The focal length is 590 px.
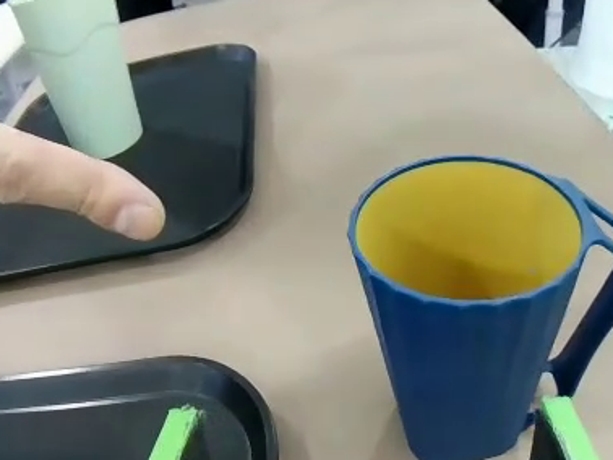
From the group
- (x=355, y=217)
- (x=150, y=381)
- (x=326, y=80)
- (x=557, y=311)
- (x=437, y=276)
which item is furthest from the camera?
(x=326, y=80)

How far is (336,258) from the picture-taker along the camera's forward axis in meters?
0.350

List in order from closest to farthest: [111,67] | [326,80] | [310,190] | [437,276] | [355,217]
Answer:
[355,217]
[437,276]
[310,190]
[111,67]
[326,80]

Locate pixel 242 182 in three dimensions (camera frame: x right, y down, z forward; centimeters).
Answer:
(-4.6, -3.4, 41.8)

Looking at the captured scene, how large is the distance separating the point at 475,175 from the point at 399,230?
0.115 feet

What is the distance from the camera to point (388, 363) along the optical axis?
8.26 inches

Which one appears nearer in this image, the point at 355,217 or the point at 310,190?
the point at 355,217

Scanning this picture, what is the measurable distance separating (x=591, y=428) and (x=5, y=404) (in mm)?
305

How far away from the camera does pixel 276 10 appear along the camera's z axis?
74.0 cm

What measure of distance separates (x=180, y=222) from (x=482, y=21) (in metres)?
0.435

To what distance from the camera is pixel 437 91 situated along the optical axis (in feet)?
1.632

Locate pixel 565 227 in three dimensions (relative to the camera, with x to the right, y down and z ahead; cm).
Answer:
(8.7, -0.1, 18.5)

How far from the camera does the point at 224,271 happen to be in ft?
1.163

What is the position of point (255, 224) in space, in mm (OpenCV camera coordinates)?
(-34, -4, 386)

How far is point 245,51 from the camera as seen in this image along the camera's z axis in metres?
0.597

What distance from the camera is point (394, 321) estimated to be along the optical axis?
180 millimetres

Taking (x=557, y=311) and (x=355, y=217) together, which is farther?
(x=355, y=217)

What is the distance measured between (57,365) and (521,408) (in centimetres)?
25.2

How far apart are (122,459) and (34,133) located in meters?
0.411

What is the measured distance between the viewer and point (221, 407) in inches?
10.79

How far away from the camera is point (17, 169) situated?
5.87 inches

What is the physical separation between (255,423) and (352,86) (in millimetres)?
352

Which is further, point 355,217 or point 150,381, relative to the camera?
point 150,381
